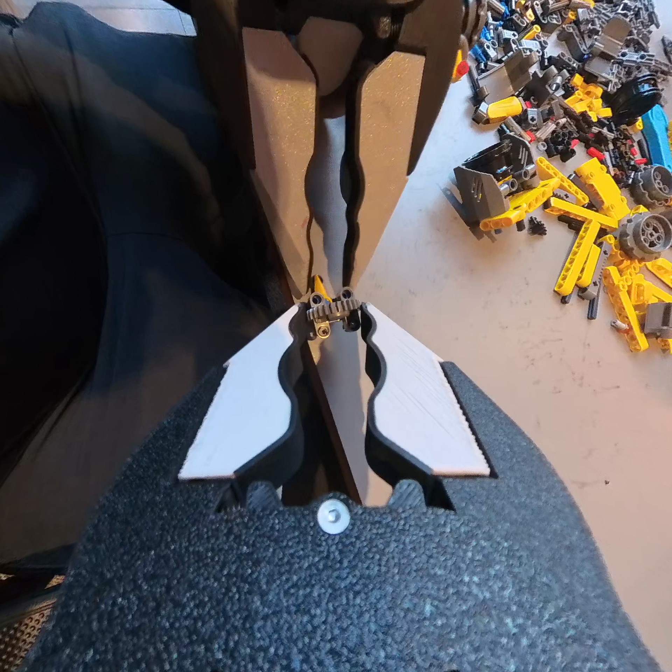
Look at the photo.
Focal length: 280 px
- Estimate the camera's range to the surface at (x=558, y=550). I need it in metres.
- Roughly 0.051 metres from the viewpoint.
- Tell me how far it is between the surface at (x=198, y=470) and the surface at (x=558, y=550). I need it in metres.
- 0.073 metres
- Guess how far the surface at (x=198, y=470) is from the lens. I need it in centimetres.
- 6.3 centimetres.
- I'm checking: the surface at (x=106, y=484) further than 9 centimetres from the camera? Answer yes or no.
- yes
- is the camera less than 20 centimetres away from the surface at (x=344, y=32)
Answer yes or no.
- yes
